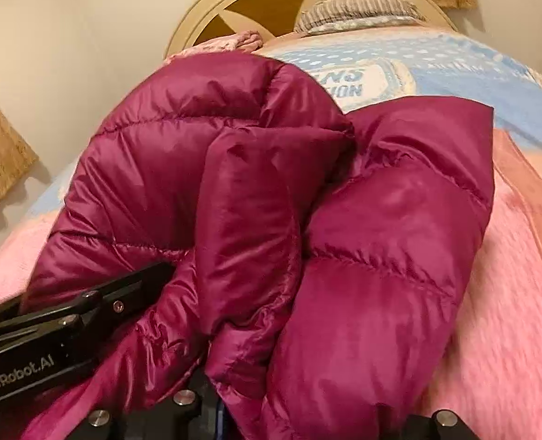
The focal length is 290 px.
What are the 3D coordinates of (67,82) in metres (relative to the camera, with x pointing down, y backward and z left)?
(-1.052, -1.497, 1.398)

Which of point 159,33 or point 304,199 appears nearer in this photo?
point 304,199

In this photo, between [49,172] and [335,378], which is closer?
[335,378]

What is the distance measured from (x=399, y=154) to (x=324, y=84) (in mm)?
323

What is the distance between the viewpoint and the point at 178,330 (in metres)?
0.101

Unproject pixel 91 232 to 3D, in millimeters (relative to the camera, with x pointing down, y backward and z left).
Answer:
(3, -125, 89)

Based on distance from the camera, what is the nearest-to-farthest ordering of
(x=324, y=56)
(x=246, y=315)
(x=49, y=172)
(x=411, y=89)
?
(x=246, y=315), (x=411, y=89), (x=324, y=56), (x=49, y=172)

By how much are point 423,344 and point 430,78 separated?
1.232 ft

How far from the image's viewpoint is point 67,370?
83 millimetres

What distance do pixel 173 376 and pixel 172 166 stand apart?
3.51 inches

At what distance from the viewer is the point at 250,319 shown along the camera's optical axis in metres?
0.091

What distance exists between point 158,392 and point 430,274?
105 mm

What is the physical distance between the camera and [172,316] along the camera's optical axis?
104 millimetres

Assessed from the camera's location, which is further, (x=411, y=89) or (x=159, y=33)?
(x=159, y=33)

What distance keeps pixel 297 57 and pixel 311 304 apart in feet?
2.412

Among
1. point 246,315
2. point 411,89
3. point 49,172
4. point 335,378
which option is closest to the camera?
point 335,378

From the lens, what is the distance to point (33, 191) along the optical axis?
4.331 ft

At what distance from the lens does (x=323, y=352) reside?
74 mm

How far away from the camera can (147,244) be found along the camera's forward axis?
0.438 feet

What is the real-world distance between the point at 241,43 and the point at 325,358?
1.414m

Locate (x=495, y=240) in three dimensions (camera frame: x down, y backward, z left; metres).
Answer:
(0.004, -0.112, -0.111)

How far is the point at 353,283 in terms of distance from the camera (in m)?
0.087

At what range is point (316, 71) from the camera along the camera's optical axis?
0.475 metres
